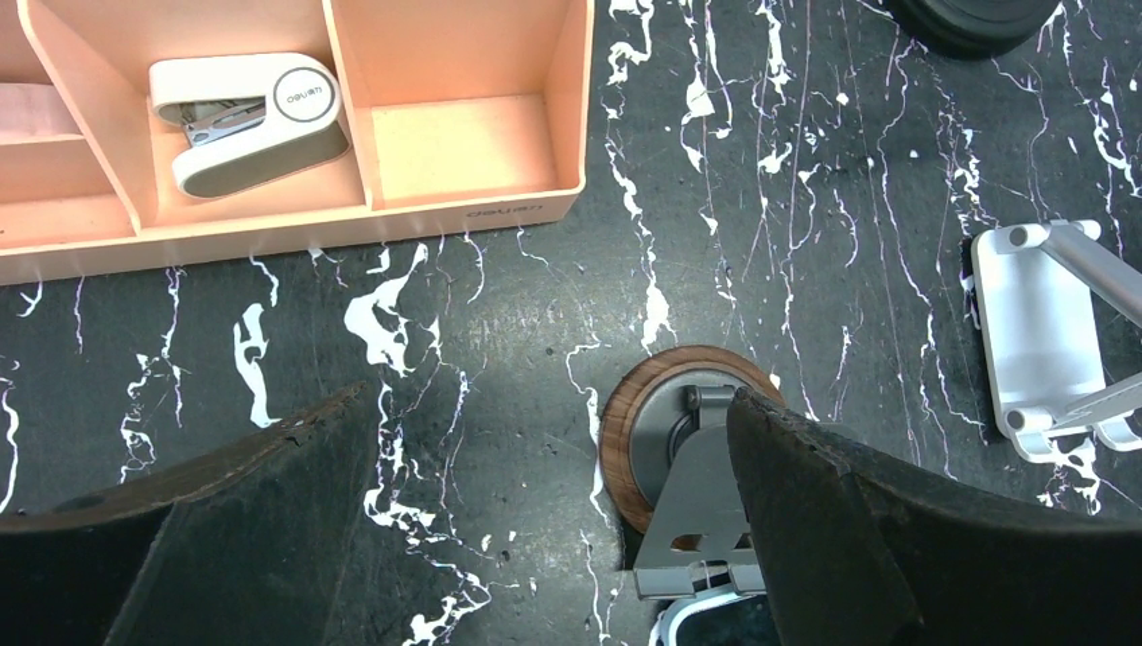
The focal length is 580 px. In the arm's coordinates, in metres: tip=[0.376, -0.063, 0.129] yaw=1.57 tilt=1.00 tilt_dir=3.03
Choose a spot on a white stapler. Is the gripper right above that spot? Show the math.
White stapler: at (251, 104)
Spot straight below the gripper: (509, 395)
Gap right in the image ≈ -0.099 m
Gap up in the image ≈ 0.103 m
Image right, in the arm's axes = (cos(yaw), sin(yaw)) = (cos(1.57), sin(1.57)) = (0.001, 1.000)
Image up, in the arm's axes = (-sin(yaw), cos(yaw)) = (-1.000, 0.001)
Move = gap right × image right + gap up × image up = -0.099 × (0.001, 1.000) + 0.103 × (-1.000, 0.001) = (-0.103, -0.099) m
New position = tip + move = (0.376, -0.063) + (-0.103, -0.099) = (0.273, -0.162) m
Length of the move = √((-0.103)² + (-0.099)²) = 0.143 m
Lined up (within 0.02 m)? 0.143 ≥ 0.02, so no
